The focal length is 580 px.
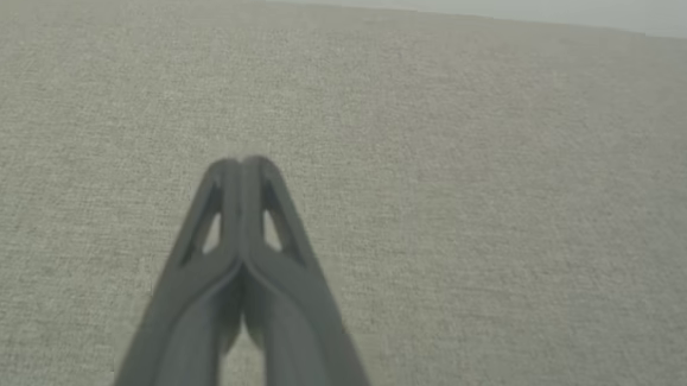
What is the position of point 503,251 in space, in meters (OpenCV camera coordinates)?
(0.071, 0.025, 0.272)

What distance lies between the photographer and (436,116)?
0.346 metres

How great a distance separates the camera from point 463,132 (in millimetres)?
337

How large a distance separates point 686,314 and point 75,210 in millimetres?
264

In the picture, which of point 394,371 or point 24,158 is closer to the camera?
point 394,371

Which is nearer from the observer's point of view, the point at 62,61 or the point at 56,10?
the point at 62,61

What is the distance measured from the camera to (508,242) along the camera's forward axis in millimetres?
276

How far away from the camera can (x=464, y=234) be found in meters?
0.275

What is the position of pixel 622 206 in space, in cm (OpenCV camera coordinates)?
(13.7, 0.5, 30.7)

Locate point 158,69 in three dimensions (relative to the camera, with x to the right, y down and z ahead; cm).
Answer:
(-11.5, -7.8, 35.1)

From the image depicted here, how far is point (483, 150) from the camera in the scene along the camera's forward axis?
325mm

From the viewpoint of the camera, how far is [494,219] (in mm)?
286

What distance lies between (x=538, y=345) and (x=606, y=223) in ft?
0.280

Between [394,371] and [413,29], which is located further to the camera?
[413,29]

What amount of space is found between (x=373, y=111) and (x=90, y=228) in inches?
6.77

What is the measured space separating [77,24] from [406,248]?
11.73 inches

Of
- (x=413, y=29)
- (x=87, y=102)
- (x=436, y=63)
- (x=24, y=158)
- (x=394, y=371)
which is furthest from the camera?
(x=413, y=29)

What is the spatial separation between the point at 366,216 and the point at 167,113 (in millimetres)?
126

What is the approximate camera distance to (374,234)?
0.267 metres

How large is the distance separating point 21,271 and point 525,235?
0.718 ft

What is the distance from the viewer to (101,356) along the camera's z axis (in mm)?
204

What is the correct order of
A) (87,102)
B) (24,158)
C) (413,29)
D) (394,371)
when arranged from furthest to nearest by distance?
(413,29), (87,102), (24,158), (394,371)

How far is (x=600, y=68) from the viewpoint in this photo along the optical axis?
0.433m
